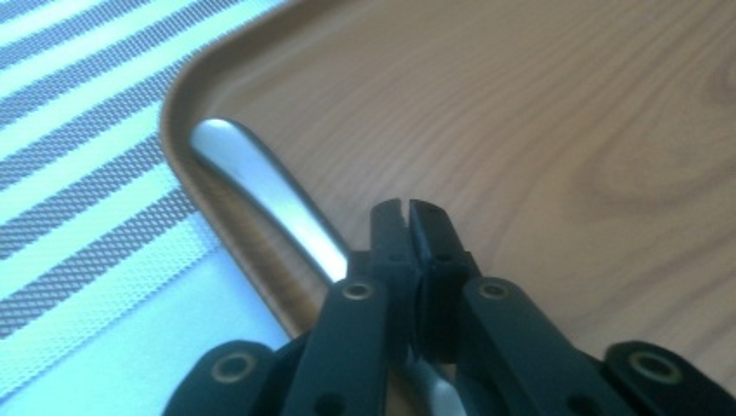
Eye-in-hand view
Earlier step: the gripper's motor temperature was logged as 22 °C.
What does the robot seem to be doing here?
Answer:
It seems to be picking up or placing a piece of cutlery on a tray.
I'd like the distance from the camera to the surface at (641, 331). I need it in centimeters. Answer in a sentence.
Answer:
The range from the camera to the surface at (641, 331) is 11.2 cm.
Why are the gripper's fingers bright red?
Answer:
They aren't red; they're black.
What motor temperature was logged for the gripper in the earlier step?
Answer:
The gripper's motor temperature was logged as 22 °C.
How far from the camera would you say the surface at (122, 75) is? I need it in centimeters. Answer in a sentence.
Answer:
The distance between the lens and the surface at (122, 75) is 13.8 cm.
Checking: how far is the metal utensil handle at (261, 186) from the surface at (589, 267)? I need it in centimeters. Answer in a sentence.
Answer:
The Euclidean distance from the metal utensil handle at (261, 186) to the surface at (589, 267) measures 10.6 cm.
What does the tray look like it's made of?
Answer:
Wood, or something with a wood-grain finish.
